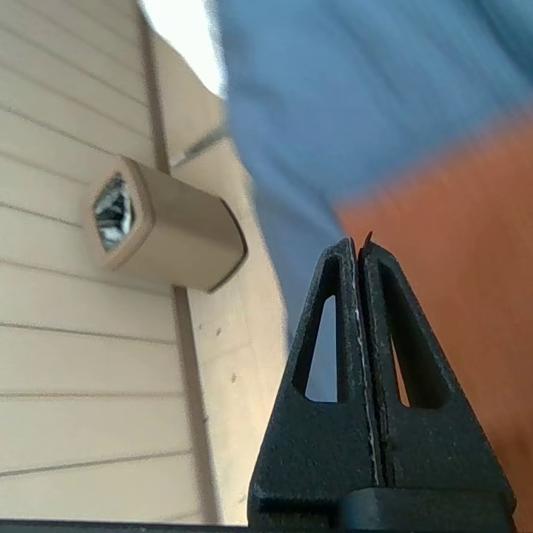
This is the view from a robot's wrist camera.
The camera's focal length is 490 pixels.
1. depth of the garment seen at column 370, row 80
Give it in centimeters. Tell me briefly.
Maybe 28.9 centimeters.
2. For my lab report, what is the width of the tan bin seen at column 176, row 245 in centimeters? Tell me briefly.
The tan bin seen at column 176, row 245: about 21.9 centimeters.
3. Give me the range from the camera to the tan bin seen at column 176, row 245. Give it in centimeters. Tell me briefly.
95.1 centimeters, roughly.
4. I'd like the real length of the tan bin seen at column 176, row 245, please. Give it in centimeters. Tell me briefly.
Estimated 33.8 centimeters.
